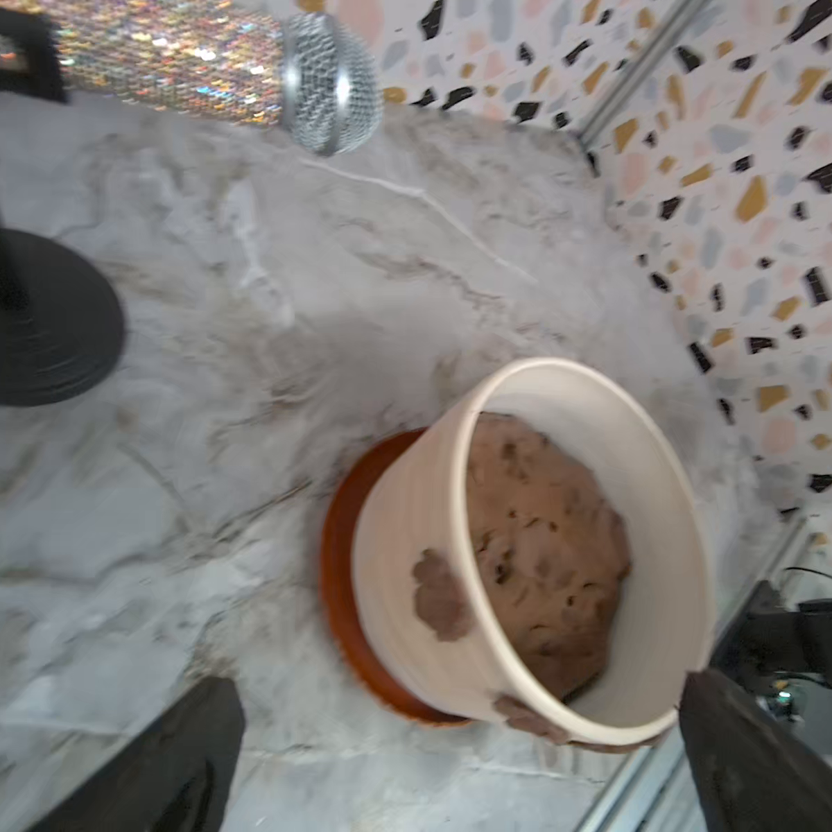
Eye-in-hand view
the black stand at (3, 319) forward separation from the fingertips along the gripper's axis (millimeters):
217
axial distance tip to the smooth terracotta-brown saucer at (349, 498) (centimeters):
23
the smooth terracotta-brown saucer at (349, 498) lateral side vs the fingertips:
left
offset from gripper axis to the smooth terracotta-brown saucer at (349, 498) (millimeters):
left: 86; down: 113
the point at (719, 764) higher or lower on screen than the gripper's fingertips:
lower
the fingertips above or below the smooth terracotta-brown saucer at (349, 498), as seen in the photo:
below
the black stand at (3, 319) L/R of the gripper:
left
